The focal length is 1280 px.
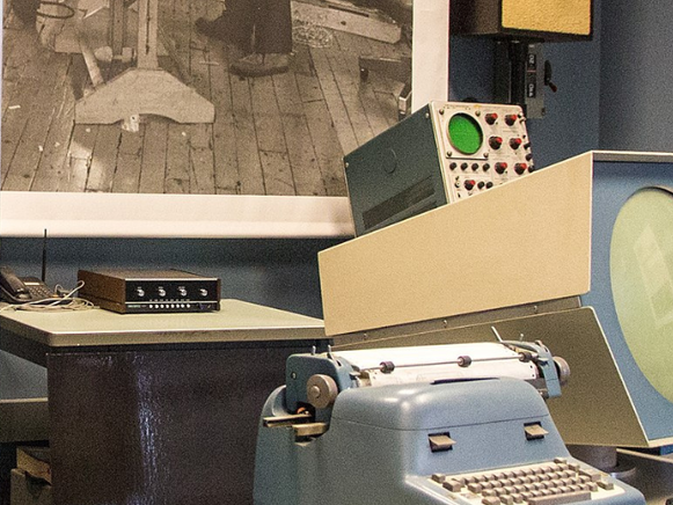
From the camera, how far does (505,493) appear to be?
1.50 metres

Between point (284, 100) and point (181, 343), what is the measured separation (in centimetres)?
122

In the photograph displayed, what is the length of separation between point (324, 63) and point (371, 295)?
1426 millimetres

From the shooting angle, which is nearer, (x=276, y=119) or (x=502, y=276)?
(x=502, y=276)

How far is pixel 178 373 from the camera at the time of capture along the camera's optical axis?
2337 millimetres

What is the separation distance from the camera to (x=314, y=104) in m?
3.48

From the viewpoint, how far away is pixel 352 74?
3567 mm

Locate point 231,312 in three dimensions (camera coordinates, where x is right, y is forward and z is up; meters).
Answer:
(-0.22, 2.68, -0.12)

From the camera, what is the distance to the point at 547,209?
1922 mm

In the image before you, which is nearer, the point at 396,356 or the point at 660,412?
the point at 396,356

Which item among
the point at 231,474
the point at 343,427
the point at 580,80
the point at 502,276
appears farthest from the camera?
the point at 580,80

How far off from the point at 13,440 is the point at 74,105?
32.4 inches

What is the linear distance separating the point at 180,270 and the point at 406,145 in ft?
2.18

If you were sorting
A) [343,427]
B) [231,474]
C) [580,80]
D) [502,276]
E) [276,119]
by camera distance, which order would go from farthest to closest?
1. [580,80]
2. [276,119]
3. [231,474]
4. [502,276]
5. [343,427]

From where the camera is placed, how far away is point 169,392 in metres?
2.32

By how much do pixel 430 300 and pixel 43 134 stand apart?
1235 millimetres

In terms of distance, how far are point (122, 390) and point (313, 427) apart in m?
0.78

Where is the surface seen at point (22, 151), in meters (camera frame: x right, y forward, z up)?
(-0.73, 2.91, 0.24)

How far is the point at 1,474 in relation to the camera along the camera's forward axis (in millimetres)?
2711

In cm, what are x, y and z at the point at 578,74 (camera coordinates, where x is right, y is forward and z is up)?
(80, 463, 61)

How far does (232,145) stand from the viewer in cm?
331

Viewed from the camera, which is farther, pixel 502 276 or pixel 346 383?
pixel 502 276

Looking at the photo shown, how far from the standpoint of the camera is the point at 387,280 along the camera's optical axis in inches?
85.5
